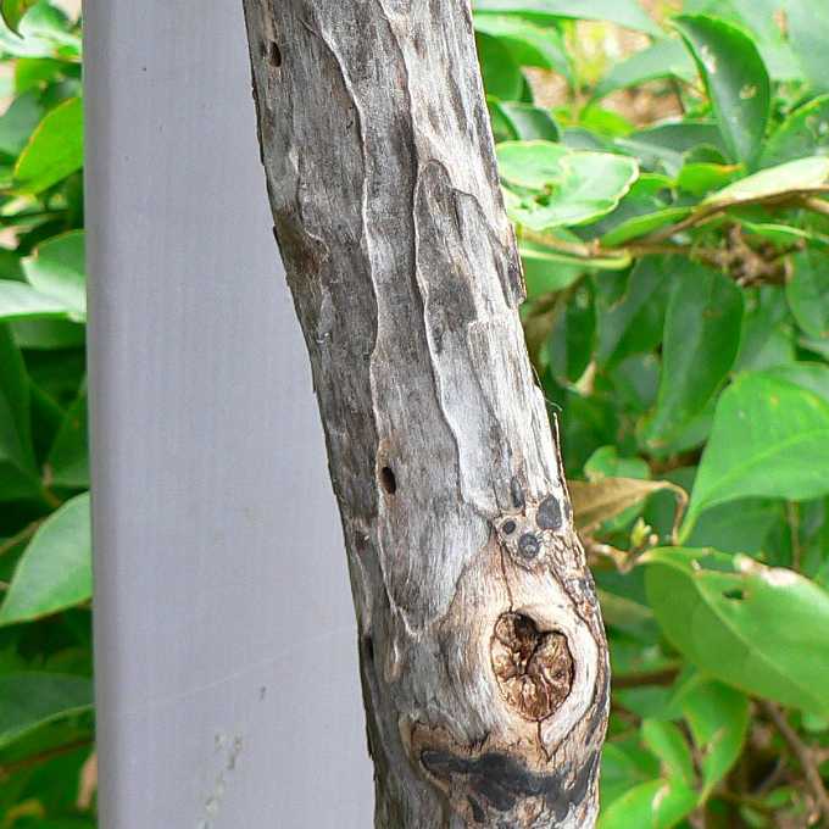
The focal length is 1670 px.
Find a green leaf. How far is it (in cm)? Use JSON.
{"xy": [694, 348], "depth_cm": 49.2}
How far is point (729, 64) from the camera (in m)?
0.48
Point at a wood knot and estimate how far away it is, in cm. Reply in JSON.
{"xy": [530, 666], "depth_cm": 31.3}
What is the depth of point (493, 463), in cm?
31.5
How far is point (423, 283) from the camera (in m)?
0.32
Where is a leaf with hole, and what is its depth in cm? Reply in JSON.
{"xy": [730, 81], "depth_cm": 48.4}
